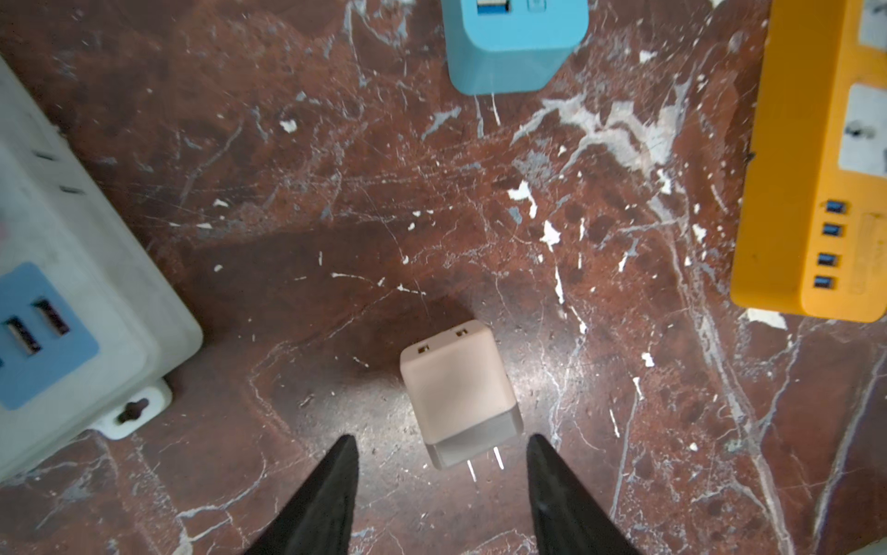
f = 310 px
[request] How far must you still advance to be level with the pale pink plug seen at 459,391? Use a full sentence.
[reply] The remaining forward travel before the fingers are even with the pale pink plug seen at 459,391 is 0.030 meters.
